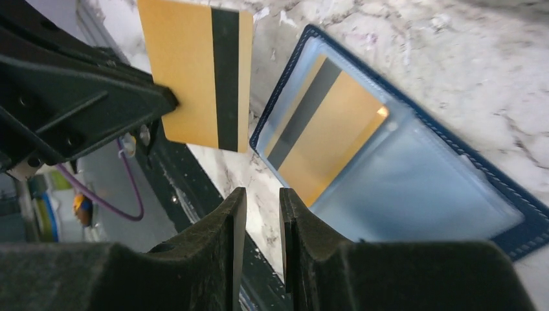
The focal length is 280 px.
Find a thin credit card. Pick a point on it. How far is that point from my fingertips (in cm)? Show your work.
Where the fingertips would meet: pixel (263, 192), depth ≈ 14.9 cm
Thin credit card: pixel (197, 35), depth ≈ 13.1 cm
Forward = object depth − fingertip depth = 13.1 − 14.9 = -1.8 cm
Right of the fingertips ≈ -3.1 cm
Down from the fingertips ≈ -7.6 cm
Straight-line distance = √(forward² + right² + down²) = √((-1.8)² + (-3.1)² + (-7.6)²) = 8.4 cm
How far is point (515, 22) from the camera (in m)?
0.11
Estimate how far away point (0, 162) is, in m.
0.15
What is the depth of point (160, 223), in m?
0.42
